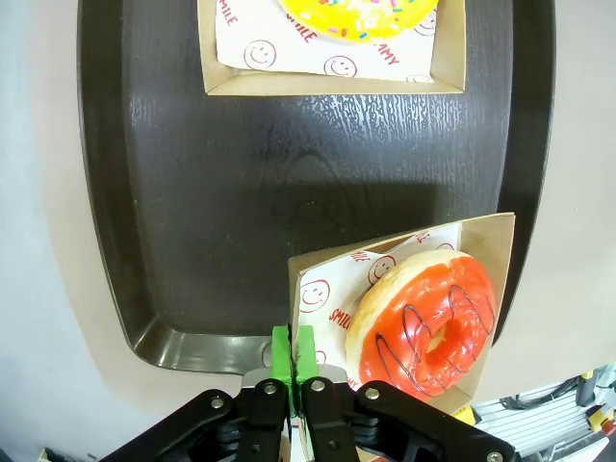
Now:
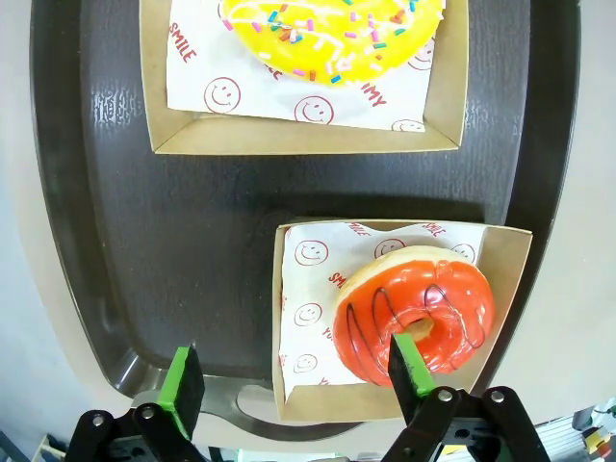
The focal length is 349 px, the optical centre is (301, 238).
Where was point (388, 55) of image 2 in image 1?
[403, 18]
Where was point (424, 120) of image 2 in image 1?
[432, 75]
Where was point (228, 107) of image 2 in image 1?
[265, 64]
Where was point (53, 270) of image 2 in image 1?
[77, 235]
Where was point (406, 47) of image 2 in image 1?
[417, 13]
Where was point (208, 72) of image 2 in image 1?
[247, 35]
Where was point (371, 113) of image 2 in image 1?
[387, 69]
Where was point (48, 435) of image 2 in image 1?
[46, 449]
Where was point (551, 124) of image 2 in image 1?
[535, 81]
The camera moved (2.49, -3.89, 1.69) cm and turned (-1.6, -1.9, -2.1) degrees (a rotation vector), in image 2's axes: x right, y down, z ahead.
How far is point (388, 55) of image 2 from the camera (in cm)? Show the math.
Same point in image 1: (403, 18)
Lens distortion: too large to triangulate
Depth ~ 12.2 cm
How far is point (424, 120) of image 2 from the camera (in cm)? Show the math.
Same point in image 1: (432, 75)
Lens distortion: too large to triangulate
Depth ~ 15.5 cm
